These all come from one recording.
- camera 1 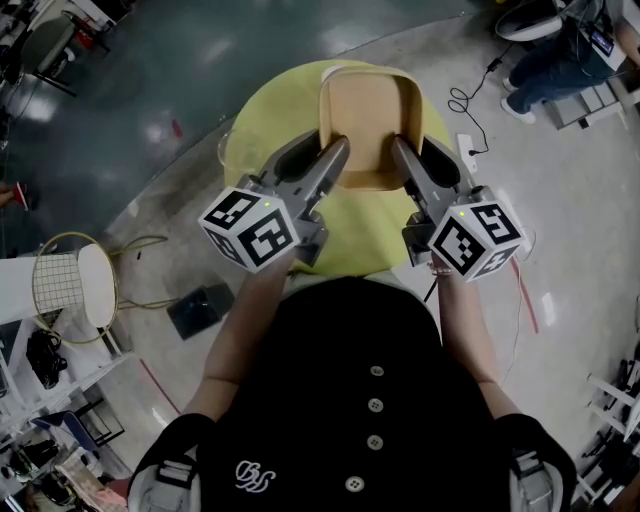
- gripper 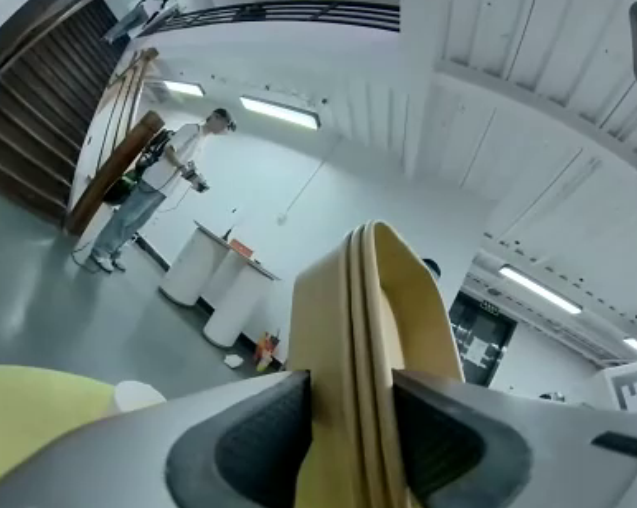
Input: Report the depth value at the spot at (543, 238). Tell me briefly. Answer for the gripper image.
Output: Maybe 205 cm.
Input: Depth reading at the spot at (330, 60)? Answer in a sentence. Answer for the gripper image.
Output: It's about 173 cm away.
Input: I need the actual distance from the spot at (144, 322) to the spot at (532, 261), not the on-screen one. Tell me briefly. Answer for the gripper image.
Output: About 400 cm.
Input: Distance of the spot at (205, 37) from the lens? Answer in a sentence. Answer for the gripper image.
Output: That's 231 cm.
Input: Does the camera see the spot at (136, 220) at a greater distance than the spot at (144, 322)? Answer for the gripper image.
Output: yes
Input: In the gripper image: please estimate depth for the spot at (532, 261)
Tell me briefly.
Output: Maybe 248 cm.
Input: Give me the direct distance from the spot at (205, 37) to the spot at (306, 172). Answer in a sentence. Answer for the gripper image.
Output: That's roughly 214 cm.
